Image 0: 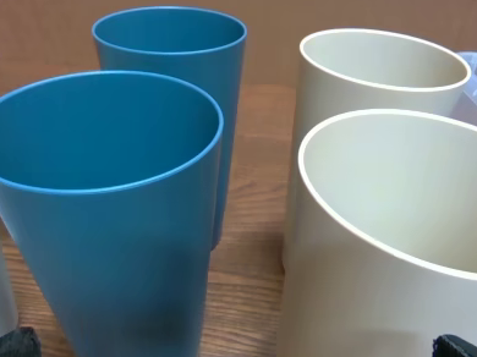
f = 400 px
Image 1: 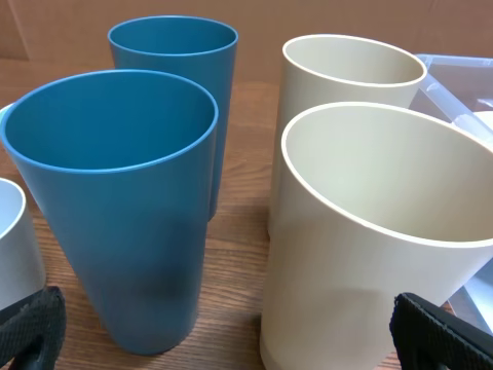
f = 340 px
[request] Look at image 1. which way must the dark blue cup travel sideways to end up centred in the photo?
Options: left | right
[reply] right
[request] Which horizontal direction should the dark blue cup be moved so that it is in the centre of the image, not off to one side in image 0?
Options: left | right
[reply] right
